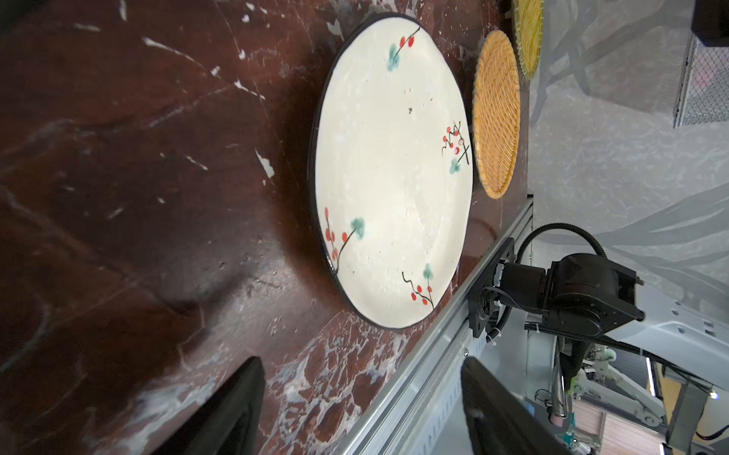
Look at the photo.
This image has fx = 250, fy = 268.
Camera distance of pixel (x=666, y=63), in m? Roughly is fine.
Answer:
That's 0.43 meters.
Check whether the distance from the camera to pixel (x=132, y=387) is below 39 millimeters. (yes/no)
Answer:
no
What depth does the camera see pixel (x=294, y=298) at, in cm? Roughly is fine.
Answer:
Its depth is about 14 centimeters.
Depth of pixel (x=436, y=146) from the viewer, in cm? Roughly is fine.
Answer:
23 centimeters from the camera.
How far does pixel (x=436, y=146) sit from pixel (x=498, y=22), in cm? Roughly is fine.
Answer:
I'd say 25 centimeters.
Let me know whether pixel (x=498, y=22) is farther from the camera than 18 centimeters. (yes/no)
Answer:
yes
